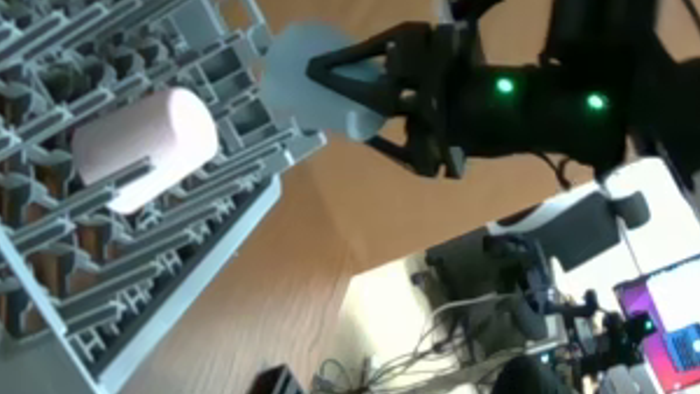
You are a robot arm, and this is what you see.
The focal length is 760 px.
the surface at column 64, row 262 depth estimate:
50 centimeters
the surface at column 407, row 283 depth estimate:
374 centimeters
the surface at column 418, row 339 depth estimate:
360 centimeters
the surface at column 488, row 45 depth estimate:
92 centimeters
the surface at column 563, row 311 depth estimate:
248 centimeters
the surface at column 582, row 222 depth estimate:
354 centimeters
